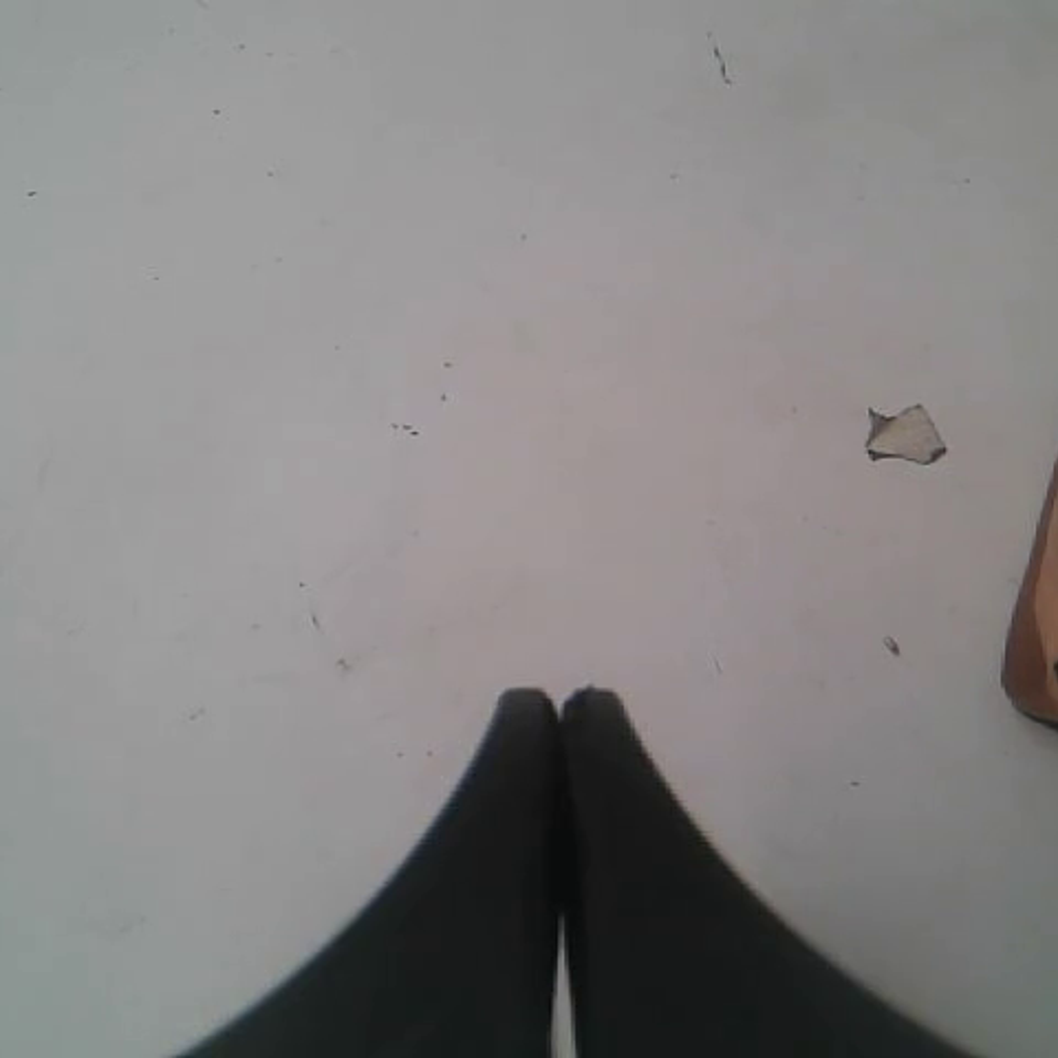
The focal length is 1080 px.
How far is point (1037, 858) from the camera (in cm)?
20.2
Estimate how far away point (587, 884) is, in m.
0.08
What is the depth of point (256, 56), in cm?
44.4
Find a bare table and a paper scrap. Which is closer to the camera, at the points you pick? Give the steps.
Bare table: pixel (285, 331), depth ~ 32.7 cm
Paper scrap: pixel (904, 433), depth ~ 27.8 cm
Compare the depths: 27.8 < 32.7
Closer: paper scrap
